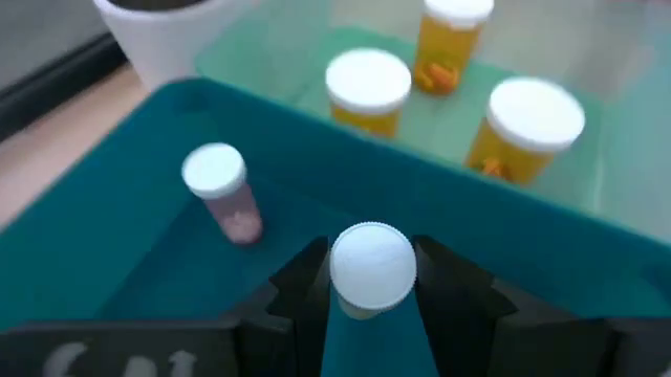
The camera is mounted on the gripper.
Check whether the spot at x=525, y=308 lies at a greater depth than the spot at x=401, y=254. (yes/no)
No
distance from camera to the spot at x=571, y=339, in centimetres? Round it.
4 cm
How far away from the viewer does the spot at x=87, y=156 sit, in centimetres? Round it.
15 cm
